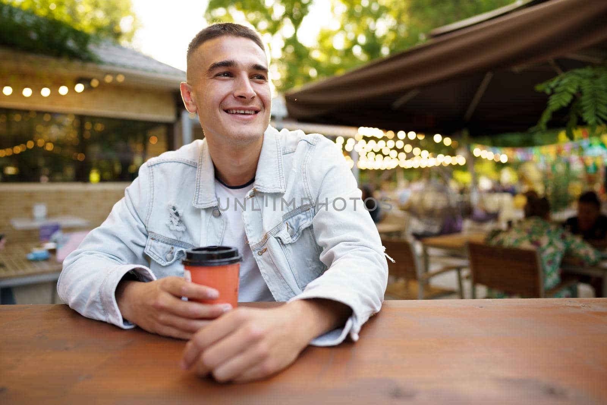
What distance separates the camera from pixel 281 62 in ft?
41.6

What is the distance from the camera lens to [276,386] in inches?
26.6

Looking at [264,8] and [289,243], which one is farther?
[264,8]

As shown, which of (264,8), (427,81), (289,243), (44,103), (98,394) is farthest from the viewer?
(264,8)

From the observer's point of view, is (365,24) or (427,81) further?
(365,24)

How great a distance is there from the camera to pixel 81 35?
22.4 ft

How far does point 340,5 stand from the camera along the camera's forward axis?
12969 millimetres

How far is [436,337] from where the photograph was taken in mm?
885

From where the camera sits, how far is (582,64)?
341cm

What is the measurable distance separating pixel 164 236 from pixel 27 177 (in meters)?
7.76

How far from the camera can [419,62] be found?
2.44 meters

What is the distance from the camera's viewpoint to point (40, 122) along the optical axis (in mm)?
7602

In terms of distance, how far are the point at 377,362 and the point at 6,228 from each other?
863 cm

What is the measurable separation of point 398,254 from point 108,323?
113 inches

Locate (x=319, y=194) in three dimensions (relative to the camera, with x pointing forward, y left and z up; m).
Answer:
(1.43, -0.06, 0.03)

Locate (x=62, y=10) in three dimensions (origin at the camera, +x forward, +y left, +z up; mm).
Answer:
(8781, 5336, 4233)

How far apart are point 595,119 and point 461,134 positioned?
3668 millimetres

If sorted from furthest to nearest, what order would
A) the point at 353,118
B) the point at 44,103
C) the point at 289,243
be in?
the point at 44,103, the point at 353,118, the point at 289,243

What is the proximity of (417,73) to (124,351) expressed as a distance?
226 cm

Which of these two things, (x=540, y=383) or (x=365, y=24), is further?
(x=365, y=24)

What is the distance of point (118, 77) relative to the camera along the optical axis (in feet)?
24.7

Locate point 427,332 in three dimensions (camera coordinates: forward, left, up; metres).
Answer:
(0.91, -0.28, -0.30)

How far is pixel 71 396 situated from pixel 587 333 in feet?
3.49
